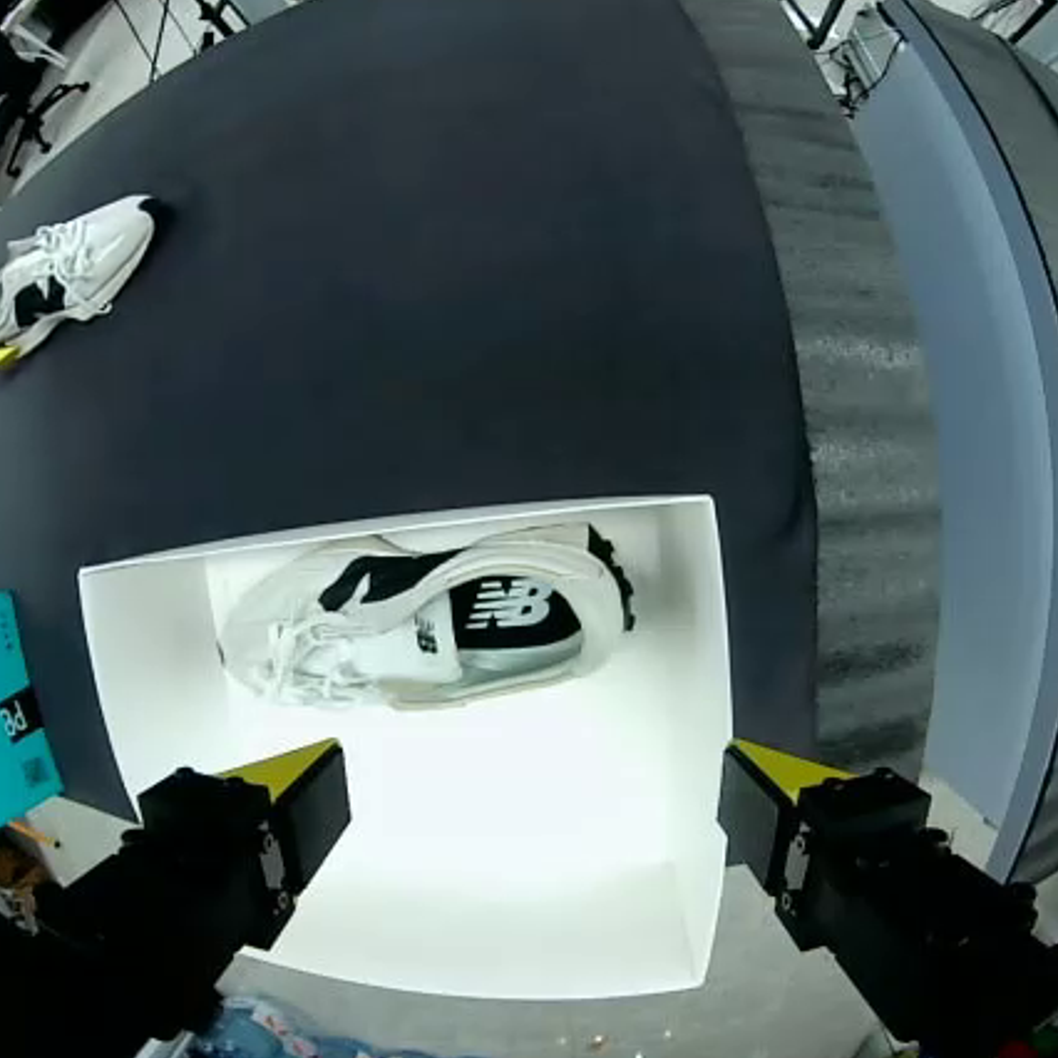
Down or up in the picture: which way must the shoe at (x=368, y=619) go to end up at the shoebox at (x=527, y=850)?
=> Down
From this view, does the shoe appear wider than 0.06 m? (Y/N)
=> Y
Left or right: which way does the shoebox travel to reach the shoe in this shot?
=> Left
